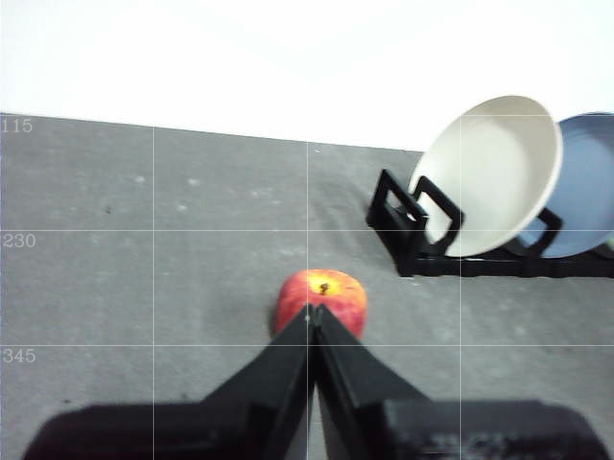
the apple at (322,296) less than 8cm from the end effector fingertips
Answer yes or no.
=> No
